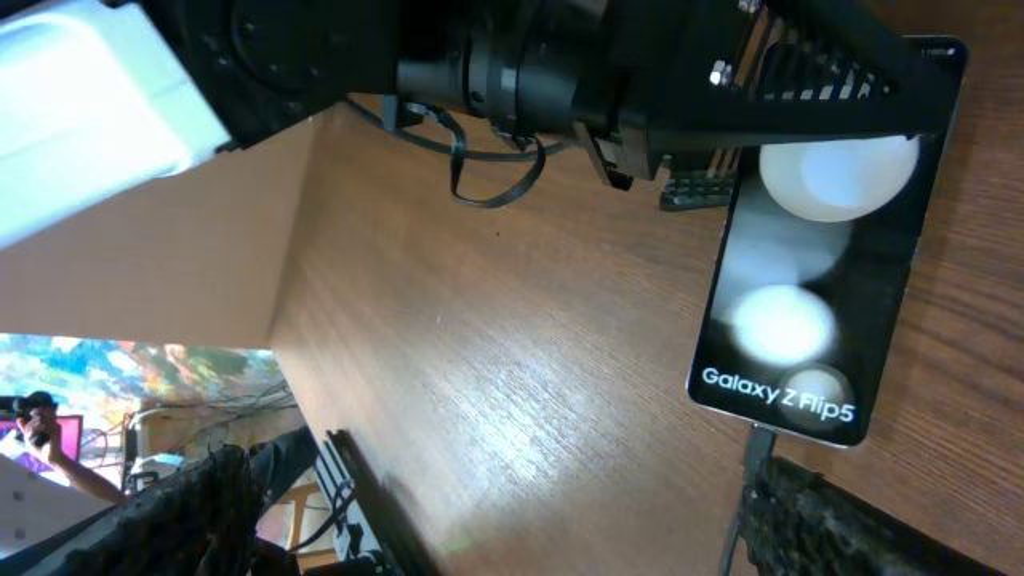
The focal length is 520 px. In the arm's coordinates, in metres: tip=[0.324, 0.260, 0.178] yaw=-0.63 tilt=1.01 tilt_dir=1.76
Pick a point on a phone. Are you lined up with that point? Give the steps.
Phone: pixel (808, 285)
Going straight down, the gripper lands at: (832, 430)
Error right in the picture ≈ 0.000 m
Error up in the picture ≈ 0.056 m
Picture right, in the arm's axes = (cos(yaw), sin(yaw)) = (cos(-0.63), sin(-0.63)) = (0.808, -0.589)
Picture up, in the arm's axes = (-sin(yaw), cos(yaw)) = (0.589, 0.808)
Move = error right × picture right + error up × picture up = 0.000 × (0.808, -0.589) + 0.056 × (0.589, 0.808) = (0.033, 0.045) m
New position = tip + move = (0.324, 0.260) + (0.033, 0.045) = (0.357, 0.305) m
Distance to move = √(0.033² + 0.045²) = 0.056 m
Lined up (within 0.02 m)? 0.056 ≥ 0.02, so no
